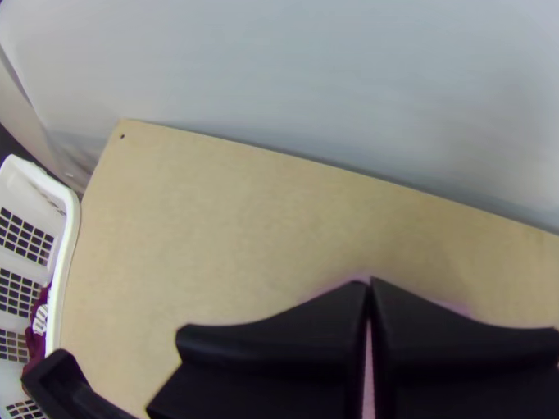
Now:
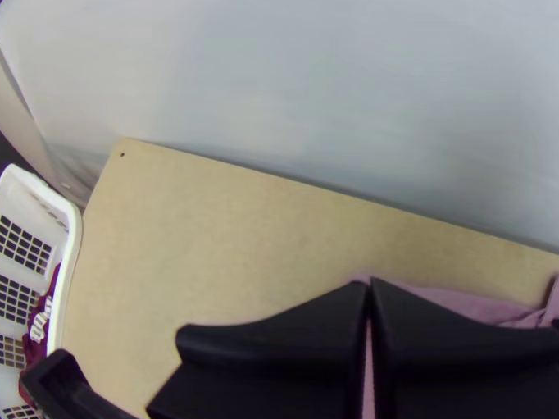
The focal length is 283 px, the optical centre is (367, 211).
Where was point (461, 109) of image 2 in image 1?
[486, 83]
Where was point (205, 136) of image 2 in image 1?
[209, 113]
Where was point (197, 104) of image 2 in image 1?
[201, 79]
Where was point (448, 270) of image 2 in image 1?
[467, 255]
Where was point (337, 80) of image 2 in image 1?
[353, 49]
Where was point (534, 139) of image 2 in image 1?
out of view
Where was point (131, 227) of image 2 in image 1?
[131, 212]
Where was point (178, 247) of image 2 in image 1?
[180, 232]
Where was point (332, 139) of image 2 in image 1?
[346, 114]
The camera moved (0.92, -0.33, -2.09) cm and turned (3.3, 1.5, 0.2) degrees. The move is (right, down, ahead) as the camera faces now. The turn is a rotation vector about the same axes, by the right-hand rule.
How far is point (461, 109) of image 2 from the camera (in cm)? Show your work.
Same point in image 1: (486, 83)
Lens distortion: too large to triangulate
Estimated depth ~ 23.3 cm
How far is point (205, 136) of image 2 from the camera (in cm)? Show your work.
Same point in image 1: (209, 113)
Lens distortion: too large to triangulate
Estimated depth ~ 28.6 cm
